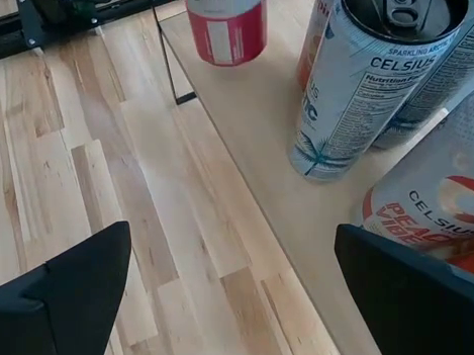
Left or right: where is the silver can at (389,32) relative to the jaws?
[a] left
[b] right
[b] right
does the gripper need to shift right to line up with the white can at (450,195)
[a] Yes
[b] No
[a] Yes
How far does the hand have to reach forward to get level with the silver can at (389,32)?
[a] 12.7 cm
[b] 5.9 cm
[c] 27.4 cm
[b] 5.9 cm
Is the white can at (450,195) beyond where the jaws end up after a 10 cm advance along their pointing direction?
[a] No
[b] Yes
[a] No
